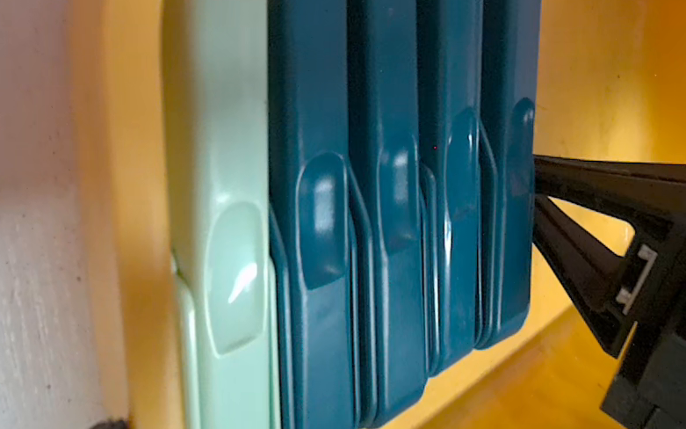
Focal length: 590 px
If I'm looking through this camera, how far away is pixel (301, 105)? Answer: 14.9 cm.
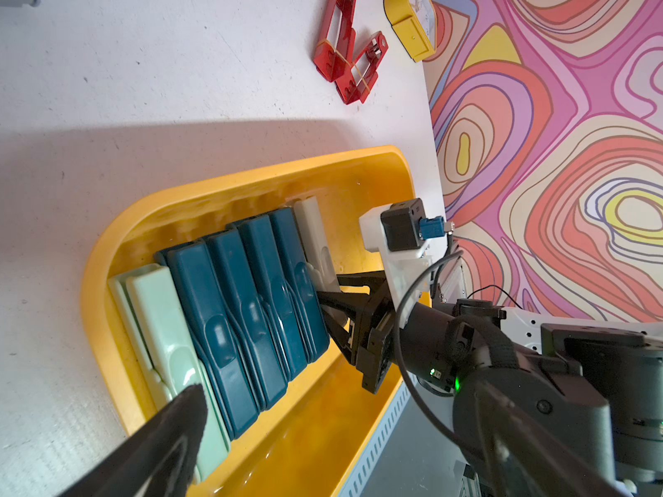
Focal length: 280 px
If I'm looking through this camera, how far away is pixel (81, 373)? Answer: 16.6 cm.
